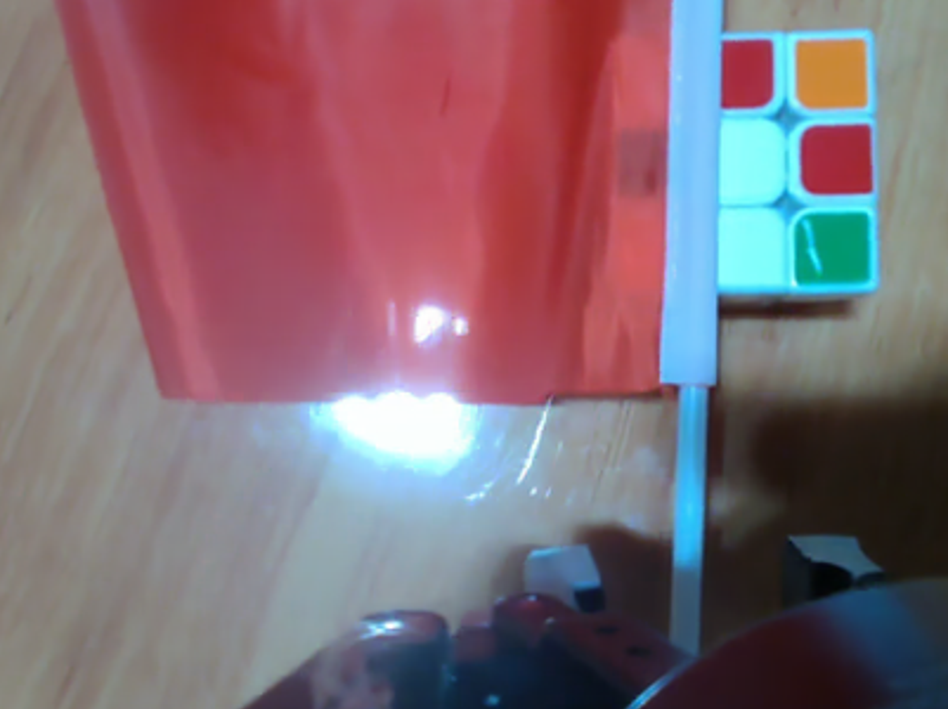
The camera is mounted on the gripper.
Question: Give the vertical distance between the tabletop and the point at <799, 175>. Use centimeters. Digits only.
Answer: 5.5

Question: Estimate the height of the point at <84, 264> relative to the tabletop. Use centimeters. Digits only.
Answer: 0.0

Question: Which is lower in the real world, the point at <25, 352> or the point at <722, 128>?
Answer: point at <25, 352>

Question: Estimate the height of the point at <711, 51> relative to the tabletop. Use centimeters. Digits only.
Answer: 5.8

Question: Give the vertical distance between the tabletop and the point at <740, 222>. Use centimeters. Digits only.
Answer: 5.5

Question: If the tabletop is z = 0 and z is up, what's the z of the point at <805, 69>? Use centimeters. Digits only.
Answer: 5.6

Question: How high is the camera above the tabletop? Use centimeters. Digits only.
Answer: 27.7

